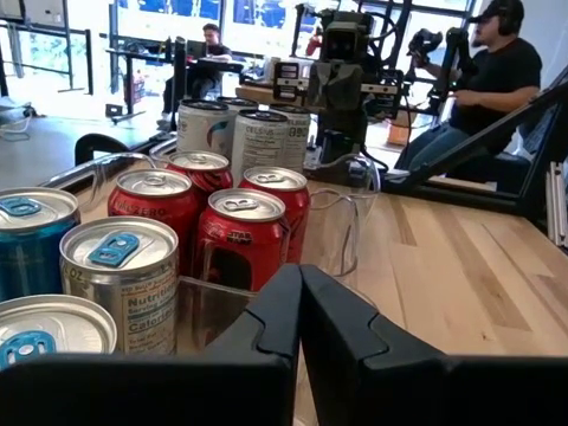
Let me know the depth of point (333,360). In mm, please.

72 millimetres

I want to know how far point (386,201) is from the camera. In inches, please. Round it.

22 inches

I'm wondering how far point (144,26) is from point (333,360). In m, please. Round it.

3.89 metres

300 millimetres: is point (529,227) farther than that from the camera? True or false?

true

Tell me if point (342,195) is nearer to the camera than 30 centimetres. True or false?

false

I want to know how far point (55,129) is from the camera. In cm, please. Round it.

319 centimetres

